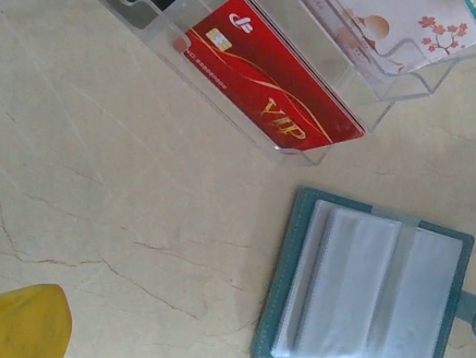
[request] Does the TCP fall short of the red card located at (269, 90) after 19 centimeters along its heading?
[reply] Nope.
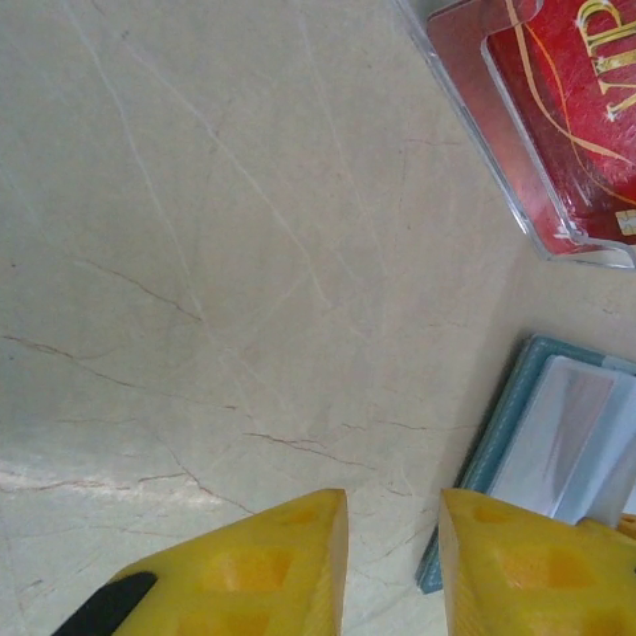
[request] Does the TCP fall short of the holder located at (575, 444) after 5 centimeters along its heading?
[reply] Yep.
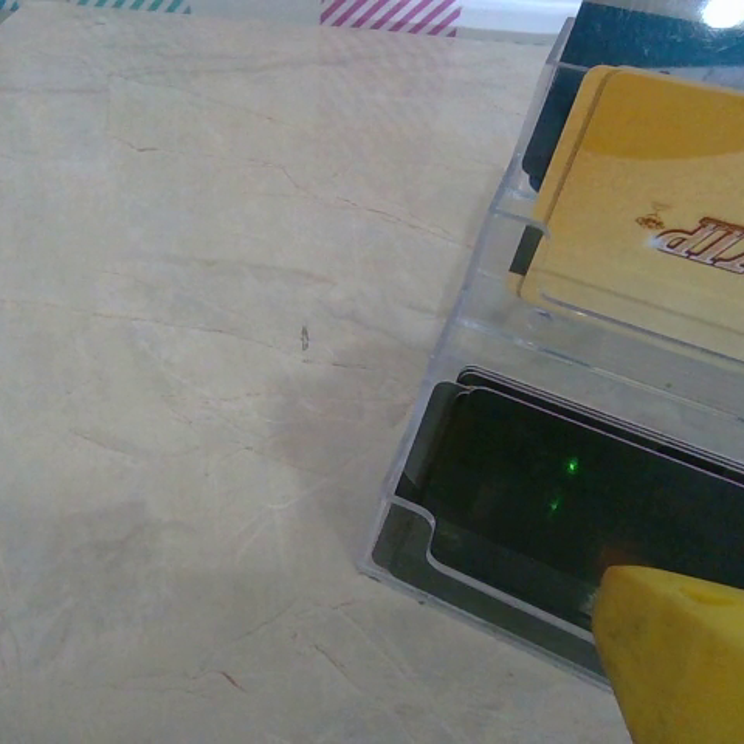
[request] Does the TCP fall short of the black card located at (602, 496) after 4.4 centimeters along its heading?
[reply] Nope.
